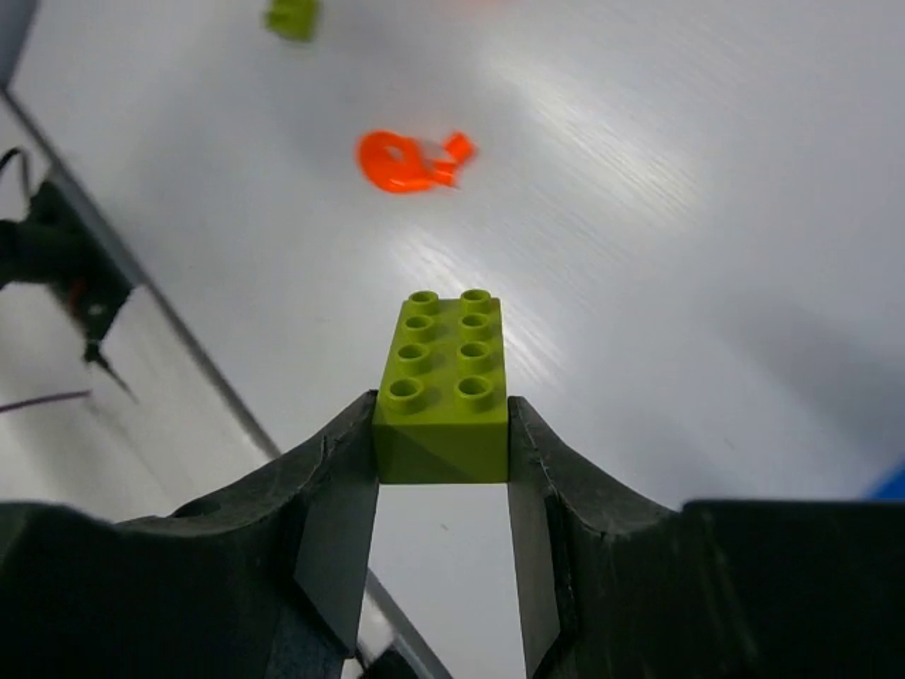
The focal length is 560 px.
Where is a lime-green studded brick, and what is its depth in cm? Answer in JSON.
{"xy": [441, 416], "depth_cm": 13.0}
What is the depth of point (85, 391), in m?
0.595
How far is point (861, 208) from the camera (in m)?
0.269
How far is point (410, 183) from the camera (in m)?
0.385
